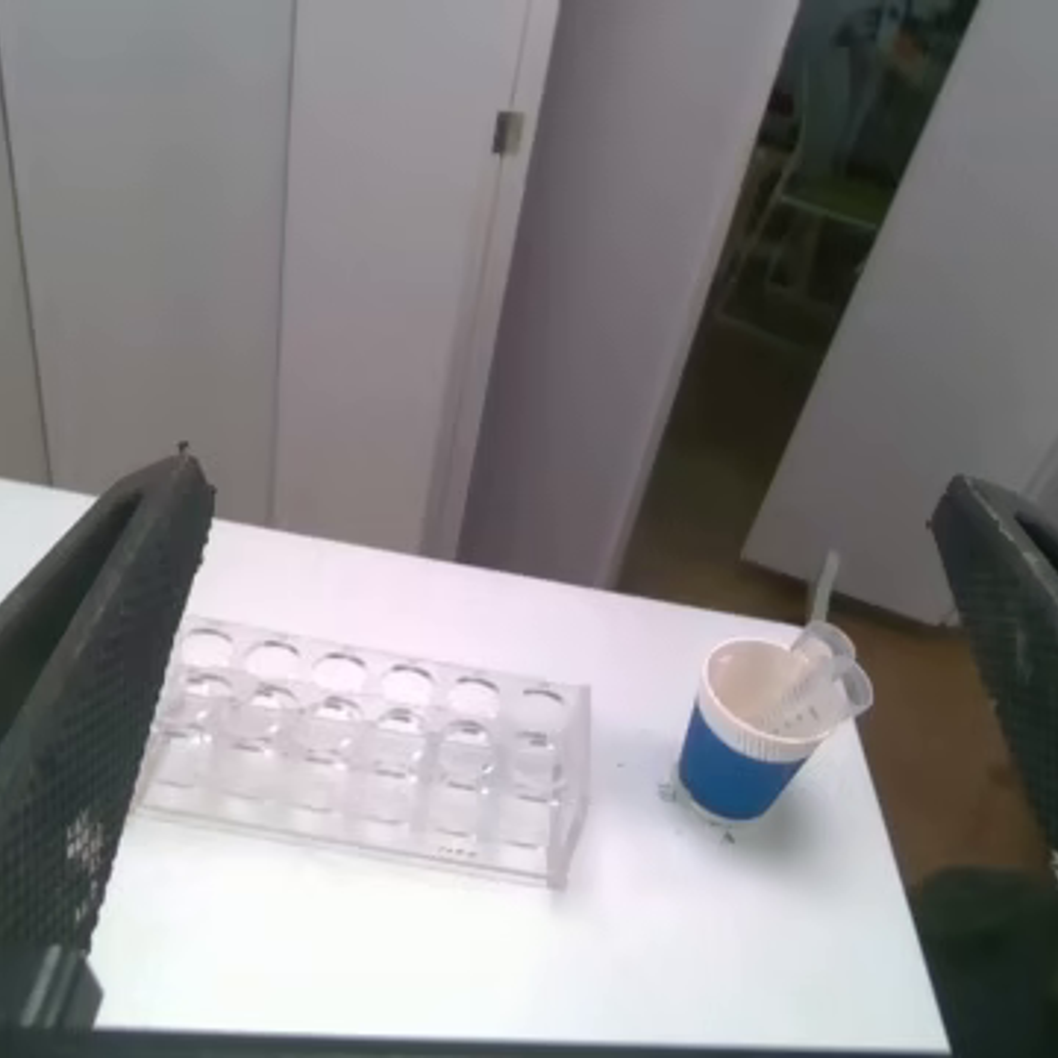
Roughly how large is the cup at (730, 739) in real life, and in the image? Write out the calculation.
Actual size ≈ 10.4 cm
Endpoints: (683, 787), (810, 660)
Size in the image = √((810 − 683)² + (787 − 660)²) = 180 px
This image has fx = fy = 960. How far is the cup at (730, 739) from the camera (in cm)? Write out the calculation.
Depth = focal length × actual size / size in the image = 960 × 10.4 / 180 = 55.5 cm
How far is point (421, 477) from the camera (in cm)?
127.9
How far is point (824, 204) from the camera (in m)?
2.572
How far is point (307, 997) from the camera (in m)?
0.442
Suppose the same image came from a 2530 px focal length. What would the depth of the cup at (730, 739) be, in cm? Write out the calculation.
Depth = focal length × actual size / size in the image = 2530 × 10.4 / 180 = 146.2 cm
